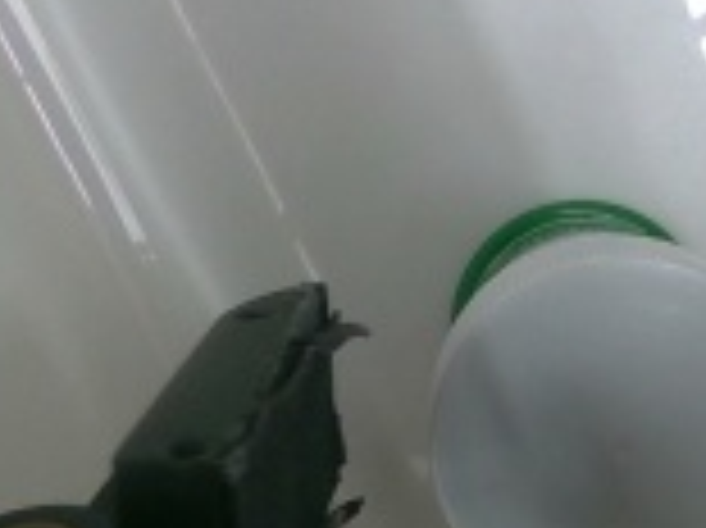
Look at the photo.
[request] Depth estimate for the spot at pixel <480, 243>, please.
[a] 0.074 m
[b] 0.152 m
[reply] b
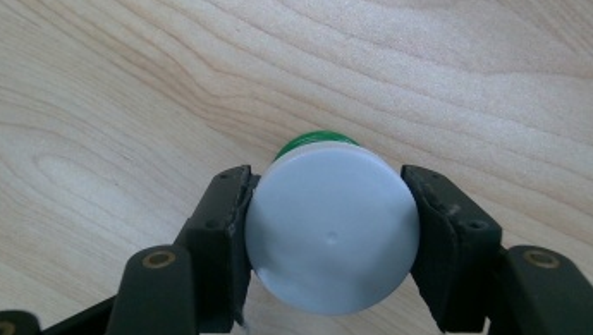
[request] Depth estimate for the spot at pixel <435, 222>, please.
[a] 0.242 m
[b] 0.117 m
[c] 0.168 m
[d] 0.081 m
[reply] d
